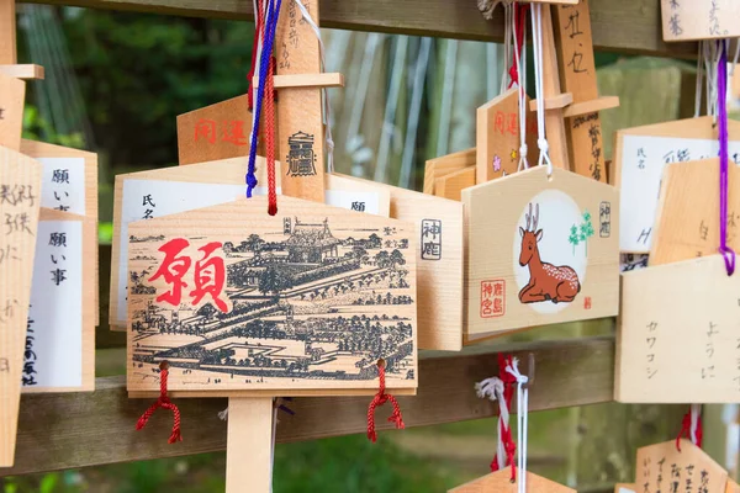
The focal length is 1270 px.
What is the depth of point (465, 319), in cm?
62.4
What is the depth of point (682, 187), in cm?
74.4
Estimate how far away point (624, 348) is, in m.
0.743
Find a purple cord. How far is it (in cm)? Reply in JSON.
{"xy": [724, 159], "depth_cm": 74.6}
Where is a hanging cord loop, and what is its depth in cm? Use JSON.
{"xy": [379, 403], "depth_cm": 58.8}
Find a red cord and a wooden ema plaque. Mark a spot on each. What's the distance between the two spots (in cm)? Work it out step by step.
Red cord: at (270, 139), depth ≈ 58.9 cm
Wooden ema plaque: at (273, 300), depth ≈ 58.1 cm
Gap across the image ≈ 7.4 cm
Depth gap = 58.9 - 58.1 = 0.8 cm
Total distance = √(gap across the image² + depth gap²) = √(7.4² + 0.8²) = 7.4 cm
